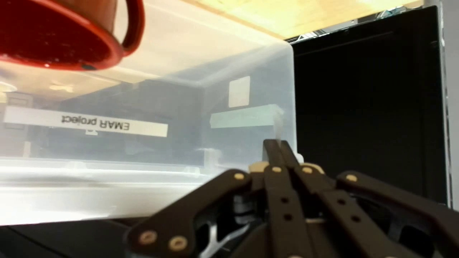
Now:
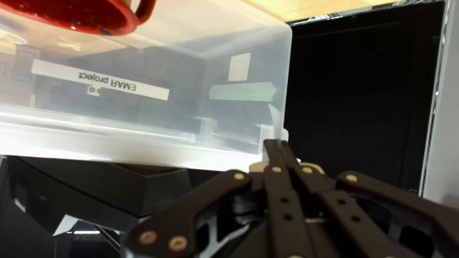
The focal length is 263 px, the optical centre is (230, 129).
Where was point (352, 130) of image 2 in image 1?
[363, 145]
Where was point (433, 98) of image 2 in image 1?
[444, 104]
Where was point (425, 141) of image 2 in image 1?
[444, 148]
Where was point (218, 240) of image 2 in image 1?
on the gripper
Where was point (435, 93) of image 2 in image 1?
[445, 98]
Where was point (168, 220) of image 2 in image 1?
on the gripper
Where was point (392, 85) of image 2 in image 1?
[397, 94]
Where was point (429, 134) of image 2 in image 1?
[446, 141]
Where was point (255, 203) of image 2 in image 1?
on the gripper
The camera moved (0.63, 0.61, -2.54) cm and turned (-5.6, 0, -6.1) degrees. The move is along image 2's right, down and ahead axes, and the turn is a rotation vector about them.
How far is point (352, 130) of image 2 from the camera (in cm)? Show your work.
Match in image 1: (363, 145)
Lens distortion: small
Corrected for the turn = (363, 145) rotated by (5.6, 0, 6.1) degrees = (361, 133)
Parallax in x = 361 − 352 = 9 px, too small to triangulate
Estimated depth ≈ 53.5 cm
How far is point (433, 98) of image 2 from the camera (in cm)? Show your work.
Match in image 1: (444, 104)
Lens distortion: small
Corrected for the turn = (444, 104) rotated by (5.6, 0, 6.1) degrees = (449, 101)
Parallax in x = 449 − 433 = 16 px
Pixels from centre = 449 − 230 = 219 px
Depth = (focal length × move right − pixels from centre × move ahead) / parallax = (263 × 0.63 − 219 × (-2.54)) / 16 = (165.69 − (-556.26)) / 16 = 721.95 / 16 = 45.1 cm
